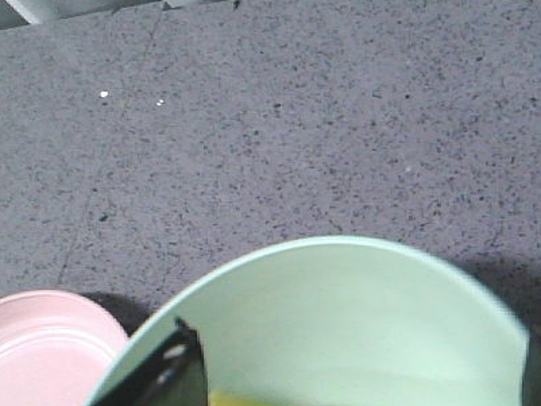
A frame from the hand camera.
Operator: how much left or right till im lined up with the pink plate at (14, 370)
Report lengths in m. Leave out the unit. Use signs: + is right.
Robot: -0.20
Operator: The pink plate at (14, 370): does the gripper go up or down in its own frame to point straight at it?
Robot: down
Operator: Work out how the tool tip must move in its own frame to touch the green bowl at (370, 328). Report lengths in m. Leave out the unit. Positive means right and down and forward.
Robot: (0.01, 0.08, 0.14)
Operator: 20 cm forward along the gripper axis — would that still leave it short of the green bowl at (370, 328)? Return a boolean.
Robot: false
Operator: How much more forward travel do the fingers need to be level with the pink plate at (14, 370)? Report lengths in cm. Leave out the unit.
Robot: 23
